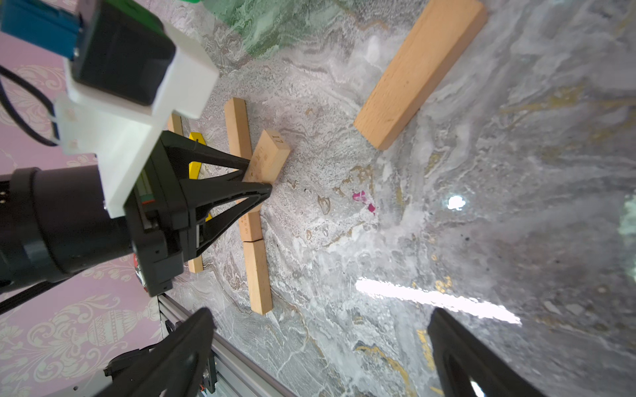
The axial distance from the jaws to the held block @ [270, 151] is 115 millimetres.
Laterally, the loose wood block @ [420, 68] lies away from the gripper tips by 52 millimetres to the right.
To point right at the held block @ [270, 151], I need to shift 40 millimetres to the left and 36 millimetres up.
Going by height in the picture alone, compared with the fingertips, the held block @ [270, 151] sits higher.
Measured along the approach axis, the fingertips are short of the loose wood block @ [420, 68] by 67 millimetres.
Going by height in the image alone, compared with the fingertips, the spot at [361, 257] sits higher.
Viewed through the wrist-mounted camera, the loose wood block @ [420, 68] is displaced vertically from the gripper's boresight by 91 millimetres up.
